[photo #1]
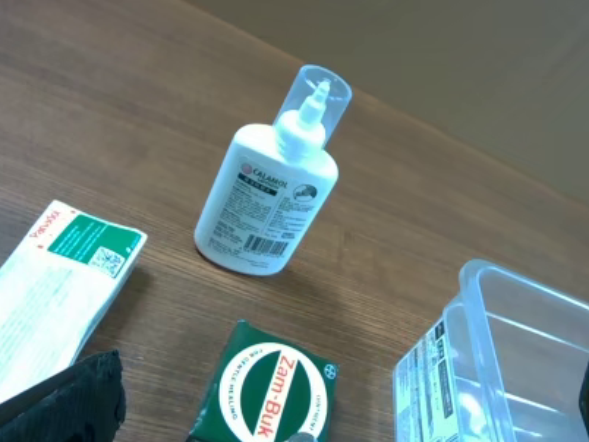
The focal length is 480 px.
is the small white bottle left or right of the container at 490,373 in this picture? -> left
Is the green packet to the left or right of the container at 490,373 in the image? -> left
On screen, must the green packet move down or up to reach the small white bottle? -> up
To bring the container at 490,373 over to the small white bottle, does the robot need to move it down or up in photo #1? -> up
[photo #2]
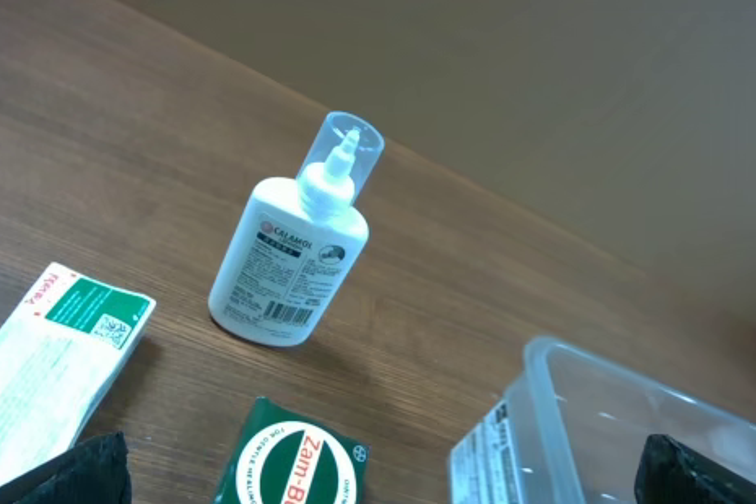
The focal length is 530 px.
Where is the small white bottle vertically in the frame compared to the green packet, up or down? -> up
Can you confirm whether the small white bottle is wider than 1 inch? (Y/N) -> Y.
